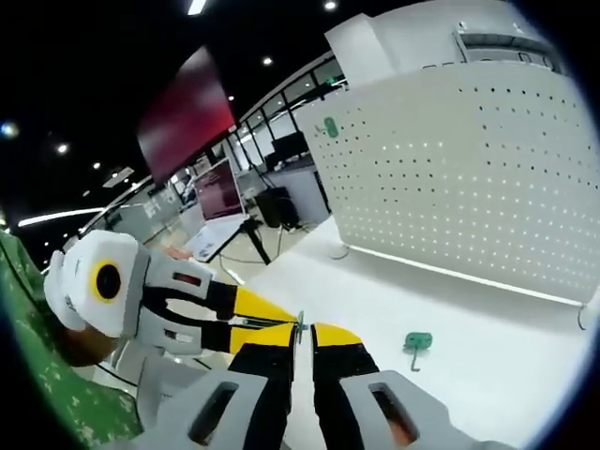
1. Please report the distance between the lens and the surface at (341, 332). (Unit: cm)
9.2 cm from the camera.
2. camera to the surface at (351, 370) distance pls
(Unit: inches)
The camera is 2.4 in from the surface at (351, 370).
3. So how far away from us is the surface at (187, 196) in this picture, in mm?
It's about 4146 mm away.
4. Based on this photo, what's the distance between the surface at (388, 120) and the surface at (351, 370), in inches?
Looks like 12.9 in.
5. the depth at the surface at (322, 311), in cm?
That's 38.3 cm.
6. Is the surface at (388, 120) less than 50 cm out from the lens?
Yes.
